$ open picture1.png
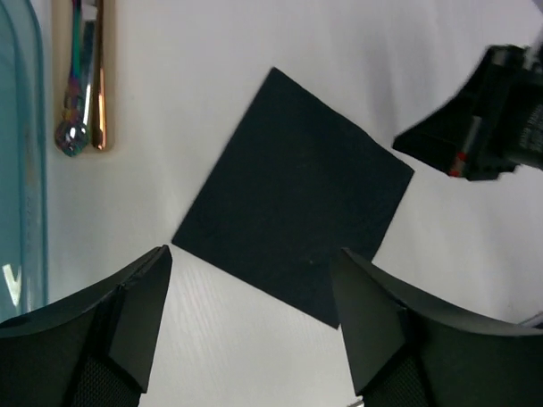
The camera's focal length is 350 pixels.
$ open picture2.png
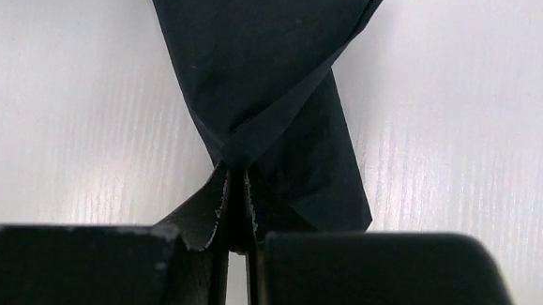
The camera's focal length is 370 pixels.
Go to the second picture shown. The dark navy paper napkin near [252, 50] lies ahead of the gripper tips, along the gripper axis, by 4.5 centimeters.
